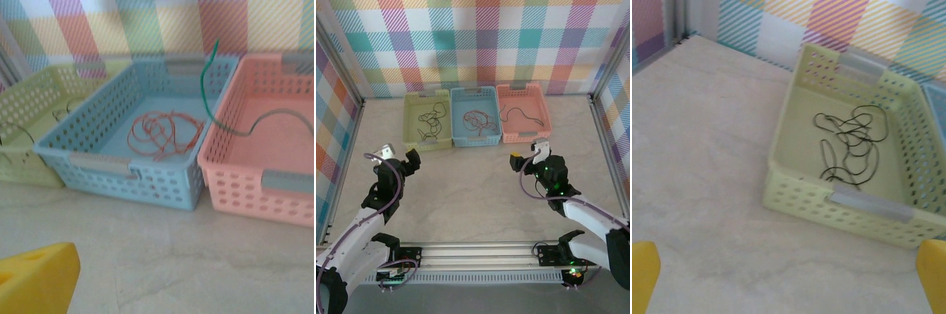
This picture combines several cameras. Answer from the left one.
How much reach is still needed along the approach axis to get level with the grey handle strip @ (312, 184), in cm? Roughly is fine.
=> 11 cm from the fingertips.
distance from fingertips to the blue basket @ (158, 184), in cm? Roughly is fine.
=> Looks like 20 cm.
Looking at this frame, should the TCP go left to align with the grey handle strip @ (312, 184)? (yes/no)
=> No.
